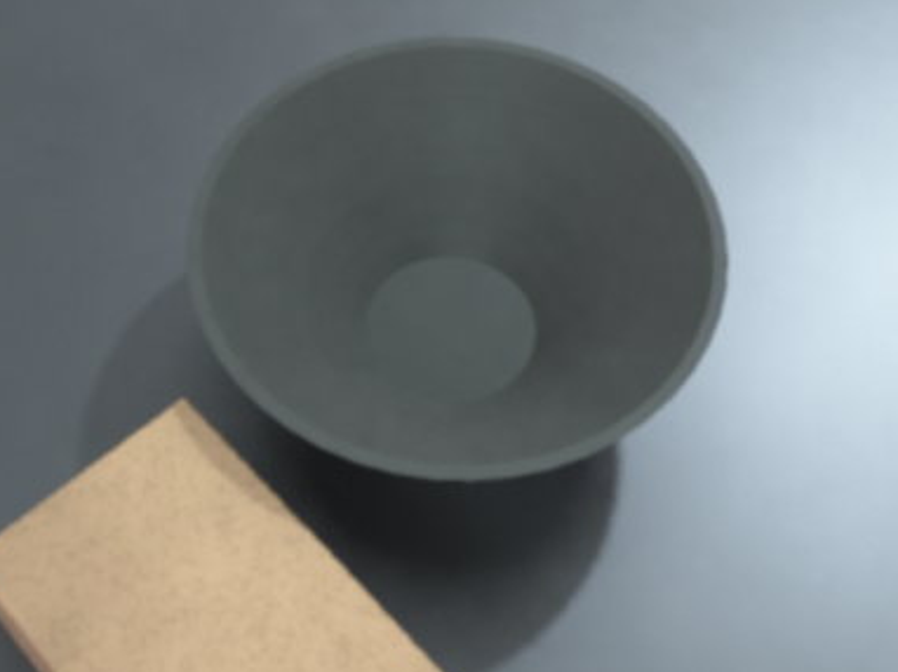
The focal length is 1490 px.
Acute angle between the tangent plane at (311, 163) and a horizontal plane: 47°
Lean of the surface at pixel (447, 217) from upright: 43°
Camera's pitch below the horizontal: 58°
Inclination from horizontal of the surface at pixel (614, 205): 47°
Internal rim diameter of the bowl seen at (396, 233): 129 millimeters
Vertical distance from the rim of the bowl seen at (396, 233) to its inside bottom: 44 millimeters
